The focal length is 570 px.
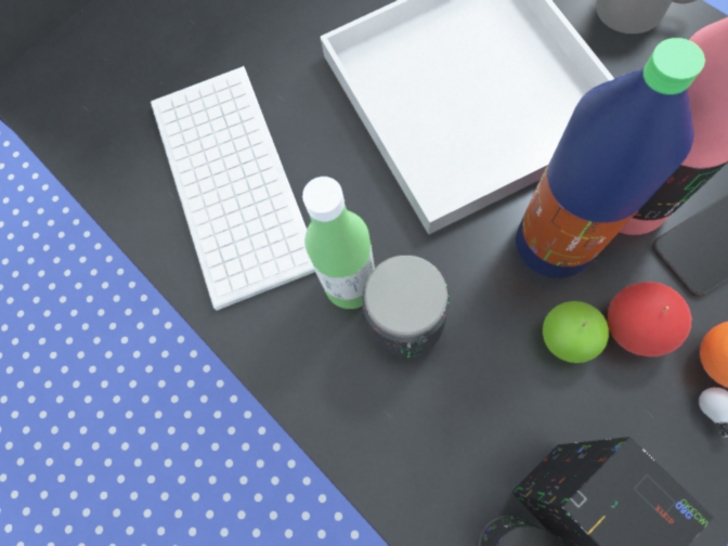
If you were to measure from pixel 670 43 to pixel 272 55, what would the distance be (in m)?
0.53

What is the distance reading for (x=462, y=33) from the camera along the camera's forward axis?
0.75m

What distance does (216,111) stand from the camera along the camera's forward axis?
2.364 ft

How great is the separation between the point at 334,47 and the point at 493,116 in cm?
22.5

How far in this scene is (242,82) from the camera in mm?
735

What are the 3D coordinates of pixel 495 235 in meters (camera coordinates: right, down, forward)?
(0.151, -0.043, 0.659)

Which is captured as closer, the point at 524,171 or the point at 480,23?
the point at 524,171

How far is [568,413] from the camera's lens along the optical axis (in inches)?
23.32

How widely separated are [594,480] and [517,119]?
0.45 meters

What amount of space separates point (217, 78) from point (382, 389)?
453mm

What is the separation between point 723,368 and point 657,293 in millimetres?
93

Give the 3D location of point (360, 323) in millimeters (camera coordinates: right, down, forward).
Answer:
(-5, 56, 638)

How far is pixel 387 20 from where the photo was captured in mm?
742

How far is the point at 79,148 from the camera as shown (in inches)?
29.05

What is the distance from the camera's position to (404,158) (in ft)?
2.28

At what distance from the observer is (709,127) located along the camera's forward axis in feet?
1.48

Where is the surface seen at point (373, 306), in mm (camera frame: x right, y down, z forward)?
(8, 31, 532)

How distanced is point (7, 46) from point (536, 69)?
711mm

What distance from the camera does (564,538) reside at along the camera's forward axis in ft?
1.62

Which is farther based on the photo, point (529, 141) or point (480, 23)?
point (480, 23)
